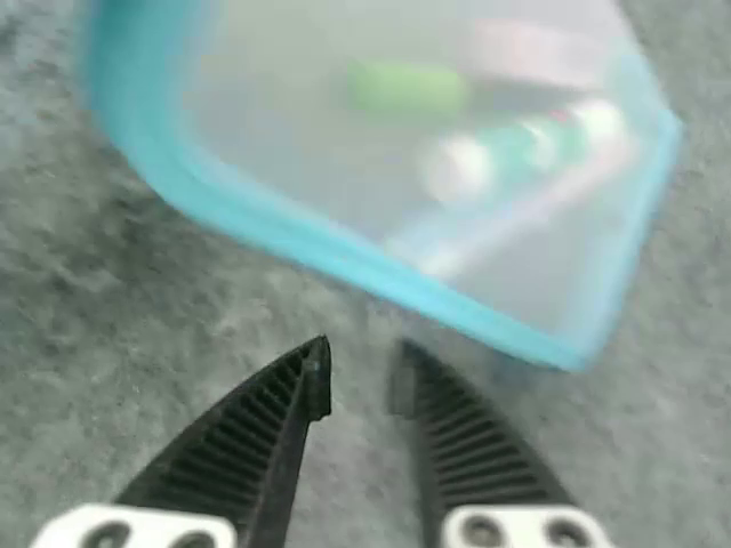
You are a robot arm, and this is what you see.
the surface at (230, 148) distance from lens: 181 mm.
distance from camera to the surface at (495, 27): 239 mm.
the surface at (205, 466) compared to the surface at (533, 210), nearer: The surface at (205, 466).
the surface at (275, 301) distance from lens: 201 mm.
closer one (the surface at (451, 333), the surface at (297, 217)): The surface at (297, 217).
